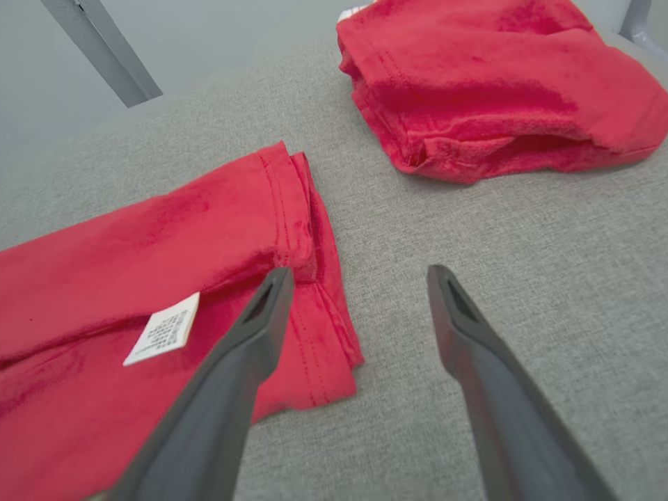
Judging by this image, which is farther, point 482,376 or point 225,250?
point 225,250

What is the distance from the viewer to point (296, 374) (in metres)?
0.142

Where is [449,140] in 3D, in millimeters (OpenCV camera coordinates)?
(57, -54, 166)

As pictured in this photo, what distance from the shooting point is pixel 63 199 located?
0.871 ft

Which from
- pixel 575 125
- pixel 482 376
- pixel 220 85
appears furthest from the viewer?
pixel 220 85

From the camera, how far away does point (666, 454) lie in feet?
0.363

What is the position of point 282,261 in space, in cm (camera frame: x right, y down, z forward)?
(-2.3, 0.5, 15.6)

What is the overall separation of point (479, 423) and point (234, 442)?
1.94 inches

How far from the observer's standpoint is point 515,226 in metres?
0.167

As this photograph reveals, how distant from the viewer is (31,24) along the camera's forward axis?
50.8 cm

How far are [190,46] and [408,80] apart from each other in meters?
0.540

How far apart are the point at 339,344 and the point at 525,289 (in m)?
0.086

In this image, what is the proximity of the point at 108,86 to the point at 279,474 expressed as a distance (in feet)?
2.331

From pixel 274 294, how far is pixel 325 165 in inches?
5.43

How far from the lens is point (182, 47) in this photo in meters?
0.570

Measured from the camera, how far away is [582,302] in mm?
142

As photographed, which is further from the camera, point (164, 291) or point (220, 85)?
point (220, 85)

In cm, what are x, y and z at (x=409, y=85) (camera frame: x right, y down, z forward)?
(4.1, -8.9, 18.2)

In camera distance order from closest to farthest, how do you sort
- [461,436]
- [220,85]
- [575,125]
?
1. [461,436]
2. [575,125]
3. [220,85]

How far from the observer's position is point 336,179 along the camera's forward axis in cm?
20.8

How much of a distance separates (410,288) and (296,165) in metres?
0.096

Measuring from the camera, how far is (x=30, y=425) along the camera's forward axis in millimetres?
161

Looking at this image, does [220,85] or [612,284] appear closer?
[612,284]
